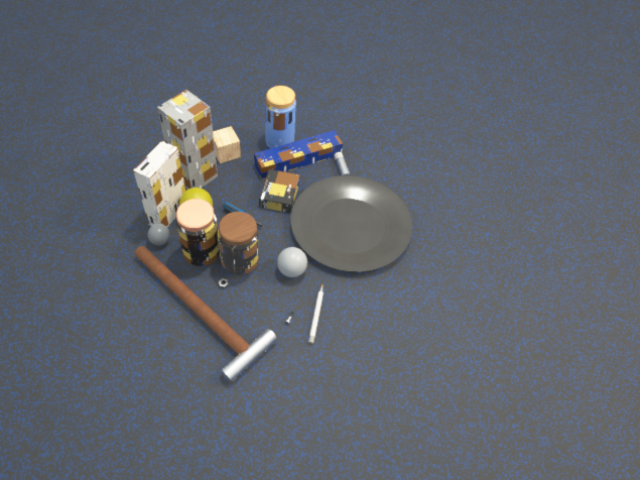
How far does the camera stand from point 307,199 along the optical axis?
1.193m

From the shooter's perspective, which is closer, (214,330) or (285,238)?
(214,330)

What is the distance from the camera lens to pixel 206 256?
106.7cm

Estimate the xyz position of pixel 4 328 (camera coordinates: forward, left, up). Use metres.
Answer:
(0.987, 0.569, -0.160)

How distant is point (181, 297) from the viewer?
103.0 centimetres

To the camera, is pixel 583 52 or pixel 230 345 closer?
pixel 230 345

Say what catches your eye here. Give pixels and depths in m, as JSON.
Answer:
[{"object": "plate", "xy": [351, 223], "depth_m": 1.176}, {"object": "jar", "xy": [198, 232], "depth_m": 1.006}, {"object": "box", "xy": [190, 137], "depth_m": 1.082}]

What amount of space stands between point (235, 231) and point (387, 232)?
1.067 feet

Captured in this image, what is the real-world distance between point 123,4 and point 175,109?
2.401 feet

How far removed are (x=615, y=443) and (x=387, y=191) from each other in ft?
1.964

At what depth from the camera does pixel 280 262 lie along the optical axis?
1062 millimetres

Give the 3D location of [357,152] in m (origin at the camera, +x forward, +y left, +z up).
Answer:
(1.300, -0.083, 0.196)

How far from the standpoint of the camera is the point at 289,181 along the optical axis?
1199 millimetres

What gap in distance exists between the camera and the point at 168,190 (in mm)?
1085

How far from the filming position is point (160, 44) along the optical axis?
4.881ft

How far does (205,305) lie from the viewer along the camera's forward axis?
1021 mm

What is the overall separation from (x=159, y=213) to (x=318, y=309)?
359 millimetres
